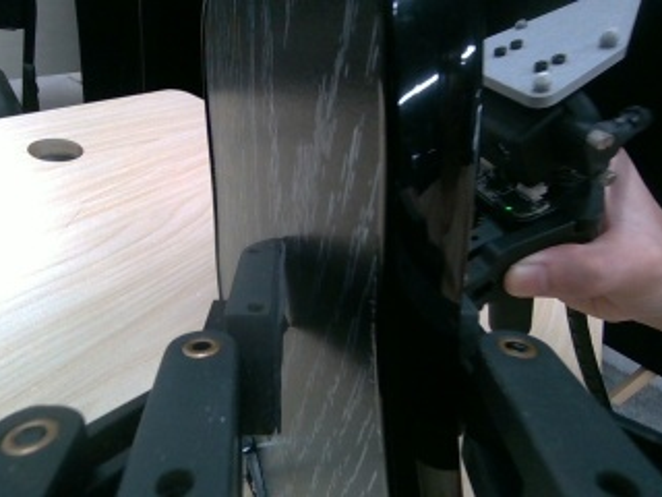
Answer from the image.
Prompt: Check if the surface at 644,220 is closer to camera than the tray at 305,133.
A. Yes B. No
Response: B. No

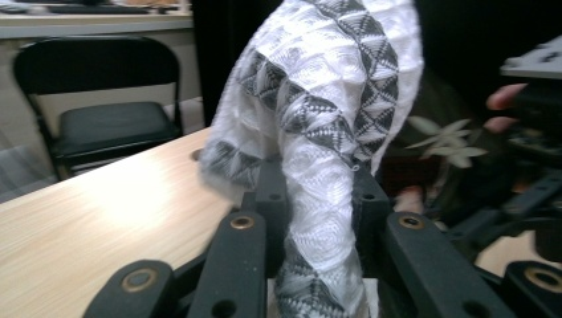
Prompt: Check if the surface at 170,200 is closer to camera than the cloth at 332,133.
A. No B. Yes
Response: A. No

